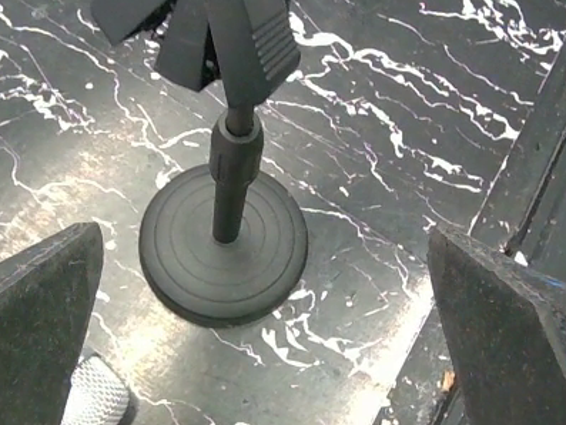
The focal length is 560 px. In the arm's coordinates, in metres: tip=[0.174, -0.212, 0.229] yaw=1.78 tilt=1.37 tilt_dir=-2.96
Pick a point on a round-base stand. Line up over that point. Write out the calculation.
Round-base stand: at (217, 285)
Going straight down, the gripper lands at: (221, 368)
Gap right in the picture ≈ -0.006 m
Gap up in the picture ≈ 0.046 m
Picture right, in the arm's axes = (cos(yaw), sin(yaw)) = (cos(1.78), sin(1.78)) = (-0.208, 0.978)
Picture up, in the arm's axes = (-sin(yaw), cos(yaw)) = (-0.978, -0.208)
Move = gap right * picture right + gap up * picture up = -0.006 * (-0.208, 0.978) + 0.046 * (-0.978, -0.208) = (-0.044, -0.015) m
New position = tip + move = (0.174, -0.212) + (-0.044, -0.015) = (0.130, -0.227) m
Length of the move = sqrt((-0.044)^2 + (-0.015)^2) = 0.046 m
Lined up before the move (within 0.02 m)? 0.046 >= 0.02, so no
